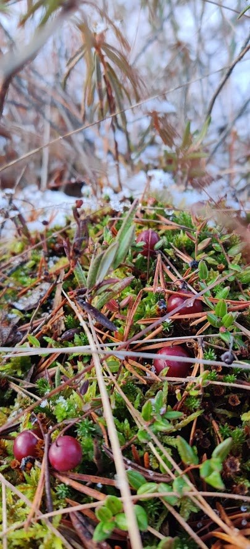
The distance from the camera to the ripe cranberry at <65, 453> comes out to 148 millimeters.
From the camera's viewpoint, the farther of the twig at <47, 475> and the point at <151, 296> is the point at <151, 296>.
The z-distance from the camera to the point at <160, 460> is 149 millimeters.
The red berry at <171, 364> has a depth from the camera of 170 millimeters.
